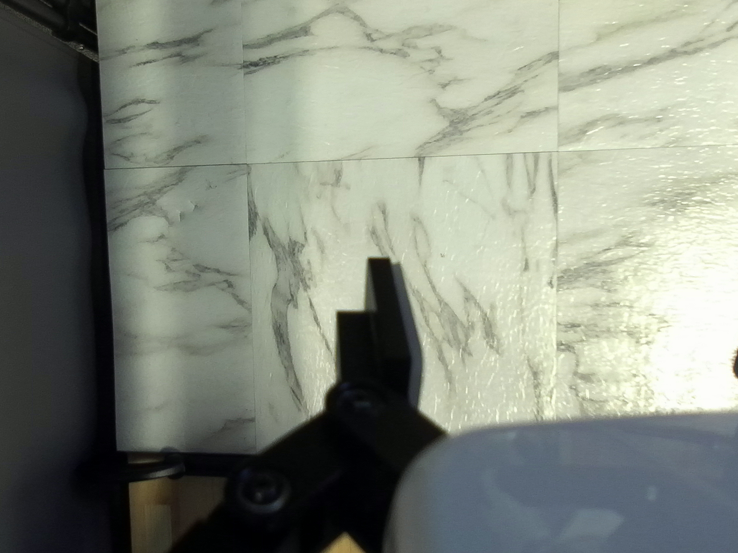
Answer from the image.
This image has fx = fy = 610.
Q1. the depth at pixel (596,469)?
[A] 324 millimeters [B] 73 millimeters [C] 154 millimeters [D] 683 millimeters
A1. [B]

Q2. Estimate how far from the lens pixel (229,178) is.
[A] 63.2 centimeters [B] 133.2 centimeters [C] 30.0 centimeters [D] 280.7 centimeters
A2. [A]

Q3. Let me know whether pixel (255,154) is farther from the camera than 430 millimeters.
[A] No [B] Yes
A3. [B]

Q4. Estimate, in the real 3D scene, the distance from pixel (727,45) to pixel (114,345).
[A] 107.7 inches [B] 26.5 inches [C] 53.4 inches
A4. [B]

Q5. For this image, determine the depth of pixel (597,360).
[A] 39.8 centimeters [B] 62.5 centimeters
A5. [B]

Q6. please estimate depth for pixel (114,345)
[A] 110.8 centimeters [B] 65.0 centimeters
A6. [B]

